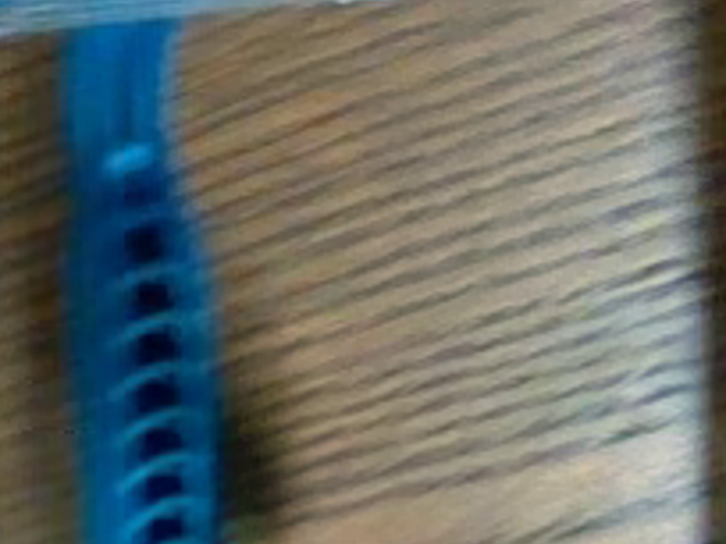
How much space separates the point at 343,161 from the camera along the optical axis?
10.5 centimetres

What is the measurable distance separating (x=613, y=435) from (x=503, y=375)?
12mm

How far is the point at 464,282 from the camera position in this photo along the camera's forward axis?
0.109 metres

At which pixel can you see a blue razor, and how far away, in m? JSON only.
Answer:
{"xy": [144, 350], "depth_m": 0.105}

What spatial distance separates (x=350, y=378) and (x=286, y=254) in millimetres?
14

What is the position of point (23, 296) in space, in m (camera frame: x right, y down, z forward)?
(-0.032, 0.002, 0.105)

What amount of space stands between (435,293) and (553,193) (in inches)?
0.53

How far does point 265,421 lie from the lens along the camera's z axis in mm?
112

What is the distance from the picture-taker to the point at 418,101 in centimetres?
10.4

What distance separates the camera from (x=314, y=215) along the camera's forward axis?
0.347 ft

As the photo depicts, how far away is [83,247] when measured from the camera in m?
0.101

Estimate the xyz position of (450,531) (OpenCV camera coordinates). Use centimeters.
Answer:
(0.8, 2.5, 11.7)

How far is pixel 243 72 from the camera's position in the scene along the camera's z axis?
101 millimetres

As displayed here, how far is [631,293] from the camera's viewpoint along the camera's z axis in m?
0.111

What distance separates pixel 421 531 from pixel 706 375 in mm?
30
